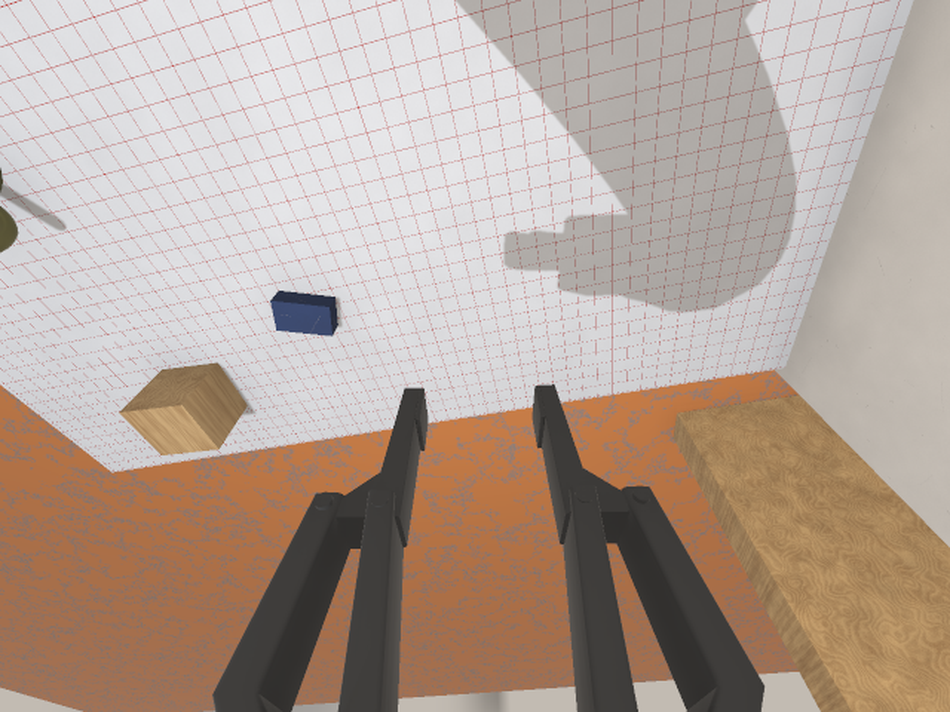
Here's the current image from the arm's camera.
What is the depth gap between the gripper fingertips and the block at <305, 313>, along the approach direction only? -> Approx. 16.4cm.
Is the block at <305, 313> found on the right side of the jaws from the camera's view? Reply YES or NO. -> NO.
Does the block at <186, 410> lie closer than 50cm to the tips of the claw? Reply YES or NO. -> YES.
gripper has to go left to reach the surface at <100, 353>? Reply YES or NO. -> YES.
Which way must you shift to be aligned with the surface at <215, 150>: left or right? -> Left, I think.
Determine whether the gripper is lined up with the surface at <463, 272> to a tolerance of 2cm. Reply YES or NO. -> NO.
